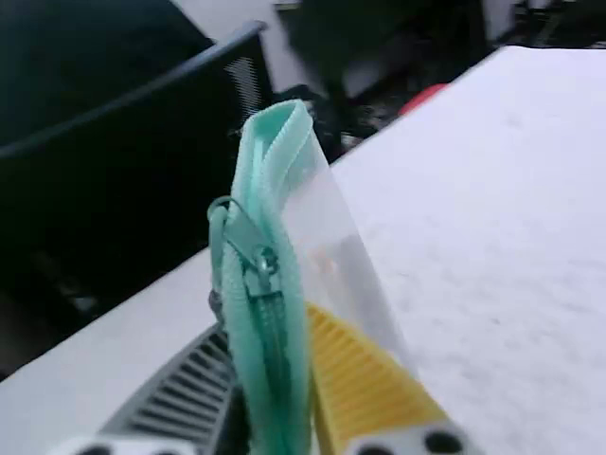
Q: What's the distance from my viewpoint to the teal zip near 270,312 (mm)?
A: approximately 107 mm
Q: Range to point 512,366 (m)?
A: approximately 0.283 m
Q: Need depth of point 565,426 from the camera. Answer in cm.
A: approximately 24.1 cm
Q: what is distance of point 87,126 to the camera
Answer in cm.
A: approximately 60.9 cm
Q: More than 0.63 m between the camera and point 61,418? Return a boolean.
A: false
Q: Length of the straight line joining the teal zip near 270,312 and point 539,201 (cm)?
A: approximately 36.0 cm
